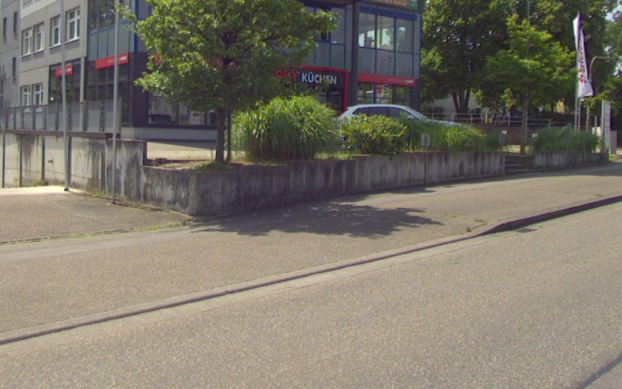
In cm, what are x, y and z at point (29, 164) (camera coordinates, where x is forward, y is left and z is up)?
(1950, 896, 85)

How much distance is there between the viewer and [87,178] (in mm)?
15698

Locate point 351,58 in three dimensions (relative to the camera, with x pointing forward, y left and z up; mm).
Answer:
(34406, -2105, 6923)

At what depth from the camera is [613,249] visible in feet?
30.1

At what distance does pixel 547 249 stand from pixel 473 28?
60.6 metres

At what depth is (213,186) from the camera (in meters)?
11.9

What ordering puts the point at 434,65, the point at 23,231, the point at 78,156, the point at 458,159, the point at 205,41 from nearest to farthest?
the point at 23,231
the point at 205,41
the point at 78,156
the point at 458,159
the point at 434,65

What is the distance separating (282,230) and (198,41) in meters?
3.67

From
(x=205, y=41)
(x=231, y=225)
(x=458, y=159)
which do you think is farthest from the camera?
(x=458, y=159)

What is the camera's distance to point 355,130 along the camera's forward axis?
16225mm

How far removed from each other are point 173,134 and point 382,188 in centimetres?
1411

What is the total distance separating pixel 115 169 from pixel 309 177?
414 cm

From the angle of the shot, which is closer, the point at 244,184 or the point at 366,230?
the point at 366,230

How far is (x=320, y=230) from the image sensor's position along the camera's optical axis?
9.92 meters

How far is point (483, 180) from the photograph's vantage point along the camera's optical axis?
18842 millimetres

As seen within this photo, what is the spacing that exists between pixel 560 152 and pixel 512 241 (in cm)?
1827

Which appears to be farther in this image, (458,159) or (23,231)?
(458,159)

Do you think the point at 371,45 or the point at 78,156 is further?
the point at 371,45

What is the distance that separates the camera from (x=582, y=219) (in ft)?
40.5

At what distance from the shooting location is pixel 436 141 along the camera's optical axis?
767 inches

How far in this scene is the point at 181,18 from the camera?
483 inches

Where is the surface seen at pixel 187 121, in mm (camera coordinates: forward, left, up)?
(29899, 5806, 3289)

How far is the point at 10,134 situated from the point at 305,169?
42.2 ft
